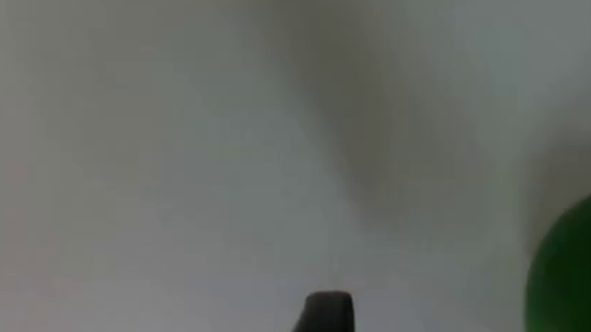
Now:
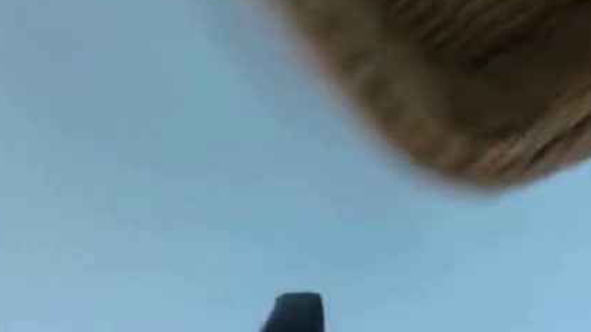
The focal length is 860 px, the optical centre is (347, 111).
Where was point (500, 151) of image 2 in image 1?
out of view
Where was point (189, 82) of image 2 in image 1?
out of view
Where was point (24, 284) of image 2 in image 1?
out of view
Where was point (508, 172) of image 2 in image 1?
out of view
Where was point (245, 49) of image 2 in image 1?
out of view
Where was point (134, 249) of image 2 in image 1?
out of view
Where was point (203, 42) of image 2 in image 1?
out of view
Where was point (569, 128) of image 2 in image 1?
out of view
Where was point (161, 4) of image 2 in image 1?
out of view
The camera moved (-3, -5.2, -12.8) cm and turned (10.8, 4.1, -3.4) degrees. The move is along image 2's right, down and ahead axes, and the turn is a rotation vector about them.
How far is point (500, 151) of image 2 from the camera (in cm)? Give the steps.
Same point in image 1: out of view, so can't triangulate
Depth ≈ 21.0 cm
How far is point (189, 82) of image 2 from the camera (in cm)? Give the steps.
Same point in image 1: out of view, so can't triangulate
Depth ≈ 26.9 cm
